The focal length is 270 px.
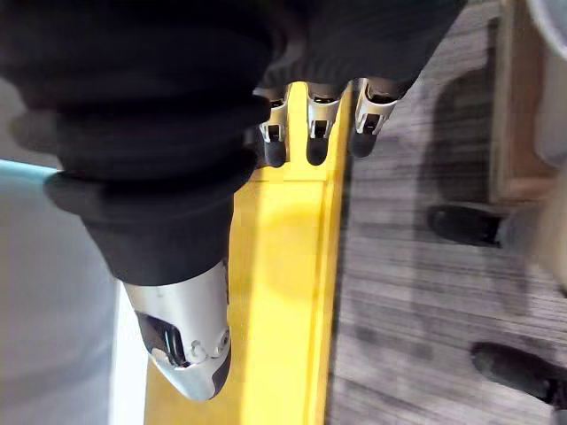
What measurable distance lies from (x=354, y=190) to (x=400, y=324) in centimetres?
31.2

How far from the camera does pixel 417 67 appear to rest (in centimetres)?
8.8

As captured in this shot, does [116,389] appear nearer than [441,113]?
No

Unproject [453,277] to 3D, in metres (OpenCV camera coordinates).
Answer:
(0.349, 0.110, 0.534)

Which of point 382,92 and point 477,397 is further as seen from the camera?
point 477,397

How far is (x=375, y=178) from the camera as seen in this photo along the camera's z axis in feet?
2.03

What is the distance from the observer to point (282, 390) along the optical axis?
472mm

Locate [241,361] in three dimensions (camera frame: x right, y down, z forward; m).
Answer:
(-0.068, 0.268, 0.517)

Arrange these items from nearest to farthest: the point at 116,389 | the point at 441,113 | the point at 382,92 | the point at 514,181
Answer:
the point at 382,92 → the point at 514,181 → the point at 441,113 → the point at 116,389

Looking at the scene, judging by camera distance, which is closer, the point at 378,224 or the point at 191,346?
the point at 191,346

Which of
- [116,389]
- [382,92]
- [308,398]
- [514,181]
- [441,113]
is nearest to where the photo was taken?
[382,92]

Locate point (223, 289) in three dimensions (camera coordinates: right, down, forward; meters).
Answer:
(-0.013, 0.017, 0.067)

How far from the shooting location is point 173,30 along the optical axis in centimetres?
4.0

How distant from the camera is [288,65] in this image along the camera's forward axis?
0.241 ft

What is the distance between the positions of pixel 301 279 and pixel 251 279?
4.16 inches

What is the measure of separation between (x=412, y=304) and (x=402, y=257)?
0.326 ft

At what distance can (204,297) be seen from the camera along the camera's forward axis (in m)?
0.06

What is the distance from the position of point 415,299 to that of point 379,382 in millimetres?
202

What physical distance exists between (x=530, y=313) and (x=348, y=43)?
2.049 ft

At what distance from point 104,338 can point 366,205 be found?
0.98m

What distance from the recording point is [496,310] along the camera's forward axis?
0.50 metres

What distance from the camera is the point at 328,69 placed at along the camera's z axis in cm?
7.9

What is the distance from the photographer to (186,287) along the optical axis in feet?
0.18
